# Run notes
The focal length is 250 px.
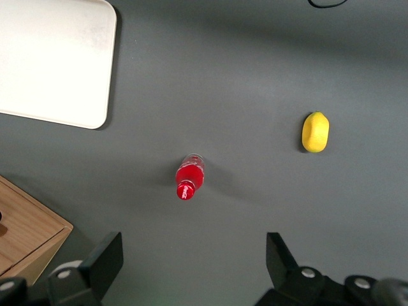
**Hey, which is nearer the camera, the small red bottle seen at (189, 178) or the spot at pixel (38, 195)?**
small red bottle seen at (189, 178)

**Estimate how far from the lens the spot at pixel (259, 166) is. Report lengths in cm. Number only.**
56.6

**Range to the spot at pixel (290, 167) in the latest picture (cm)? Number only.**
56.5

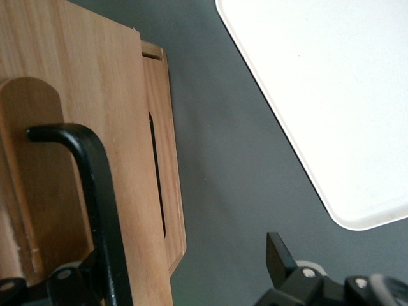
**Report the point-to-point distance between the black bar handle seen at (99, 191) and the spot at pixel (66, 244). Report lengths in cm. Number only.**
4.7

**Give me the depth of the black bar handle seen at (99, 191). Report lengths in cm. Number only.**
11.0

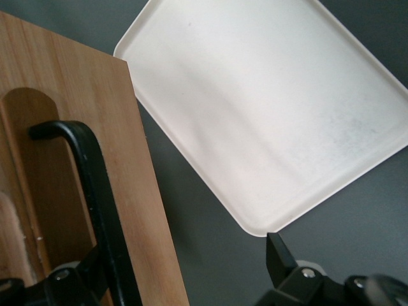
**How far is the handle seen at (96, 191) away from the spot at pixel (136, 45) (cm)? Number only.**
34.6

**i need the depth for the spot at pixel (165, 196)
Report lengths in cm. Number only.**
41.6

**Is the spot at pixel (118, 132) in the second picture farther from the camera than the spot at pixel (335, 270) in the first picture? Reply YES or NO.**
NO

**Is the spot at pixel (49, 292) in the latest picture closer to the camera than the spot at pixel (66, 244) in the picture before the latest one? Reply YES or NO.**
YES

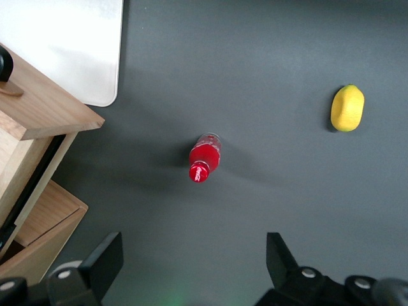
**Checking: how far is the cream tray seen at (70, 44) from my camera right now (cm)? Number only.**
50.2

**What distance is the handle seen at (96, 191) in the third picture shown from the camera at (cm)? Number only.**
11.3

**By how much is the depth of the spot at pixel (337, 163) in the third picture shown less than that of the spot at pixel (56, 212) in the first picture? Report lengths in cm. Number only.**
27.7

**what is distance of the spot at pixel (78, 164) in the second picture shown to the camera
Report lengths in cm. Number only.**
10.9

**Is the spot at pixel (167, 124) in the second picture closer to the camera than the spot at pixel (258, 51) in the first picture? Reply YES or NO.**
YES

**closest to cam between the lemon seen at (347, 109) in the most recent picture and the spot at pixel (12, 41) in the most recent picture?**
lemon seen at (347, 109) in the most recent picture

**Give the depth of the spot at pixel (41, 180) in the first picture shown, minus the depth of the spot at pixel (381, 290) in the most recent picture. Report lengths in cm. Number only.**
49.7

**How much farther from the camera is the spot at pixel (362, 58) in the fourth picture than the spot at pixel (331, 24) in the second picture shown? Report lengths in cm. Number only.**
16.6

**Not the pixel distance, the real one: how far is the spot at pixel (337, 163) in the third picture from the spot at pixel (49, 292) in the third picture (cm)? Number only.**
32.5

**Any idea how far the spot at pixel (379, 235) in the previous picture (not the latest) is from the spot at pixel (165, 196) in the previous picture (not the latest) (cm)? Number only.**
31.1

